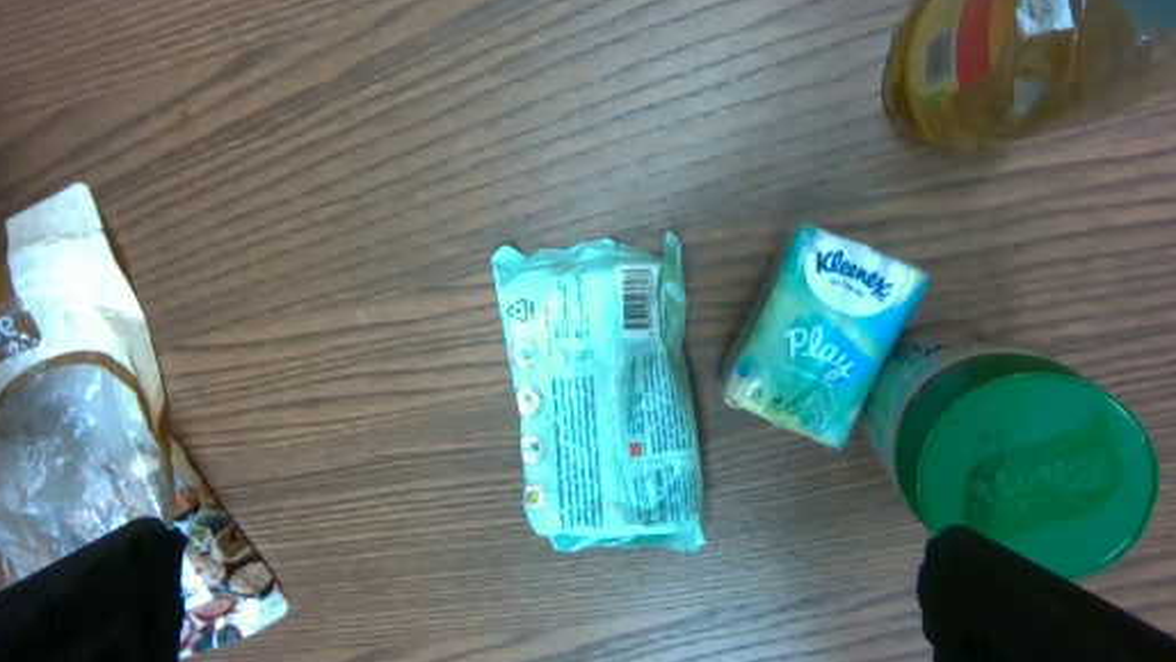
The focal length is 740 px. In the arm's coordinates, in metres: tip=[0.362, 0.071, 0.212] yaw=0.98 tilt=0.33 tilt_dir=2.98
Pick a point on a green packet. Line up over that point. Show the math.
Green packet: at (592, 295)
Spot straight below the gripper: (642, 315)
Error right in the image ≈ -0.020 m
Error up in the image ≈ 0.007 m
Image right, in the arm's axes = (cos(yaw), sin(yaw)) = (cos(0.98), sin(0.98)) = (0.557, 0.830)
Image up, in the arm's axes = (-sin(yaw), cos(yaw)) = (-0.830, 0.557)
Move = error right × image right + error up × image up = -0.020 × (0.557, 0.830) + 0.007 × (-0.830, 0.557) = (-0.017, -0.013) m
Target = tip + move = (0.362, 0.071) + (-0.017, -0.013) = (0.345, 0.058) m
Distance to move = √((-0.017)² + (-0.013)²) = 0.021 m
Already lined up (within 0.02 m)? 0.021 ≥ 0.02, so no
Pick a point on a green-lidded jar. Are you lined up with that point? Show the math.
Green-lidded jar: at (1015, 450)
Spot straight below the gripper: (642, 315)
Error right in the image ≈ 0.112 m
Error up in the image ≈ -0.026 m
Image right, in the arm's axes = (cos(yaw), sin(yaw)) = (cos(0.98), sin(0.98)) = (0.557, 0.830)
Image up, in the arm's axes = (-sin(yaw), cos(yaw)) = (-0.830, 0.557)
Move = error right × image right + error up × image up = 0.112 × (0.557, 0.830) + (-0.026) × (-0.830, 0.557) = (0.084, 0.078) m
Target = tip + move = (0.362, 0.071) + (0.084, 0.078) = (0.446, 0.149) m
Distance to move = √(0.084² + 0.078²) = 0.115 m
Lined up (within 0.02 m)? 0.115 ≥ 0.02, so no
